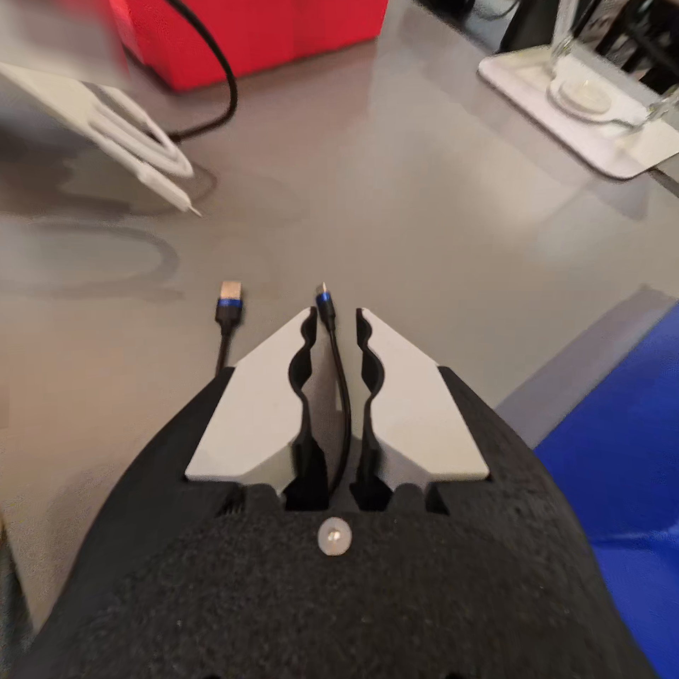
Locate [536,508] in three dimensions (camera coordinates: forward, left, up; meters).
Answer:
(0.057, -0.039, -0.034)

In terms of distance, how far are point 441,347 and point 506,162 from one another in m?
0.226

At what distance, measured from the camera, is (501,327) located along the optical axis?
0.206 metres

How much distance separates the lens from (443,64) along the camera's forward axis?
0.346 m

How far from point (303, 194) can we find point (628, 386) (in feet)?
0.819

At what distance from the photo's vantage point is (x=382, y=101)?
299 millimetres

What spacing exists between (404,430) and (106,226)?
23.8 centimetres

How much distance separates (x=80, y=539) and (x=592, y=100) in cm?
58.7

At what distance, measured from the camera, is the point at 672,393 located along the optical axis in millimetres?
119

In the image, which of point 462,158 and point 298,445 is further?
point 462,158

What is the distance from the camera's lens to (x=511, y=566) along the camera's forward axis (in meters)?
0.046

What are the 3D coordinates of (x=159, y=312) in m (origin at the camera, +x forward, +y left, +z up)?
(0.177, 0.112, 0.017)

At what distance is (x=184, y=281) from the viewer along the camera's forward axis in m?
0.187

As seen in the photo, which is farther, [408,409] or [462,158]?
[462,158]

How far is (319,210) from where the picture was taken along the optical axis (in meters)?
0.228

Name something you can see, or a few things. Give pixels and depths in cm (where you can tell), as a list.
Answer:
- blue bin (624, 441): 11.2 cm
- white tray (587, 121): 32.7 cm
- black cable (340, 375)
- red box (257, 33): 26.2 cm

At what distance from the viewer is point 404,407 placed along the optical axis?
0.080 meters

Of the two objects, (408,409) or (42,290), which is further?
(42,290)
